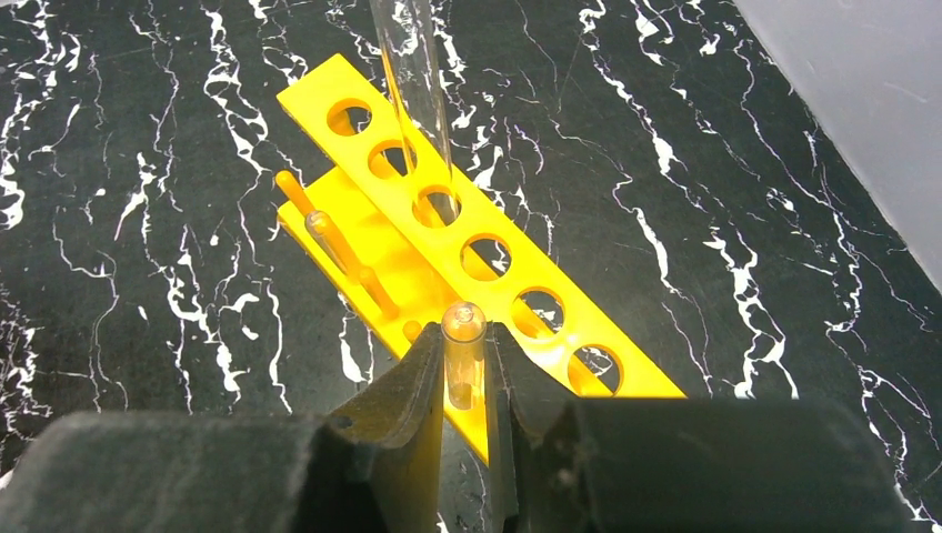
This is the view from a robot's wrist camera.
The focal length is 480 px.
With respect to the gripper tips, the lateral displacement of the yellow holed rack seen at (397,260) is 4 centimeters left.
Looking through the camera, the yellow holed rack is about 29 centimeters away.
